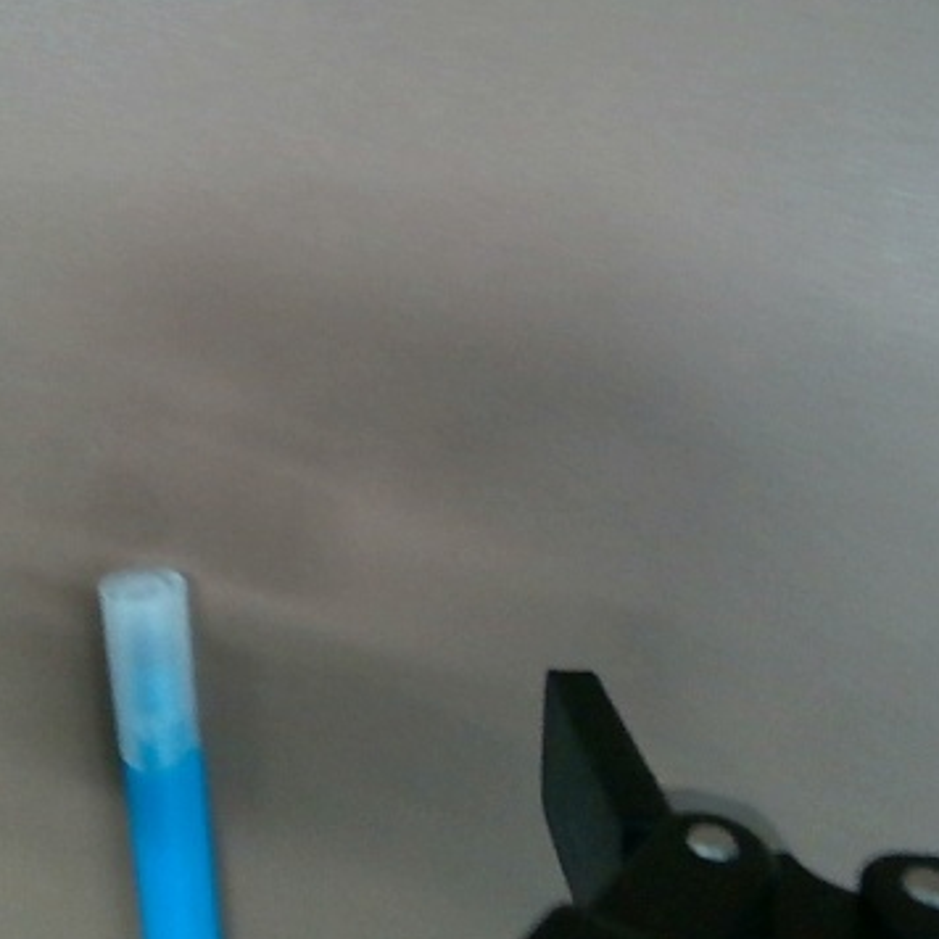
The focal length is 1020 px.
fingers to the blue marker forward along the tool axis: 0.030 m
